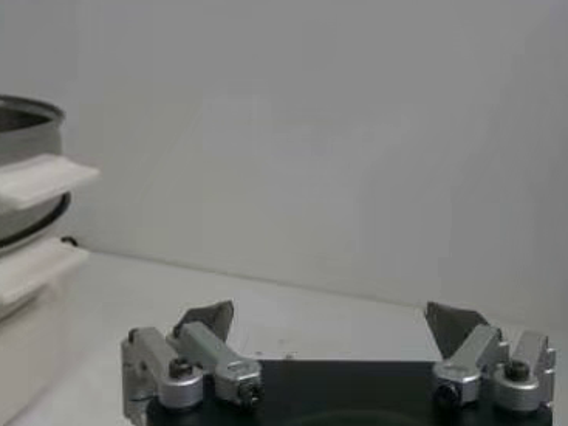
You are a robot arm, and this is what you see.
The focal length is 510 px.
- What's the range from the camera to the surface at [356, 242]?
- Approximately 60.4 centimetres.
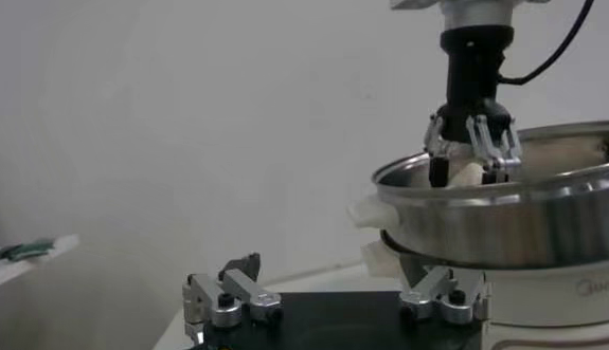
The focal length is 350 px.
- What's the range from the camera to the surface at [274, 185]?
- Approximately 70.3 centimetres.
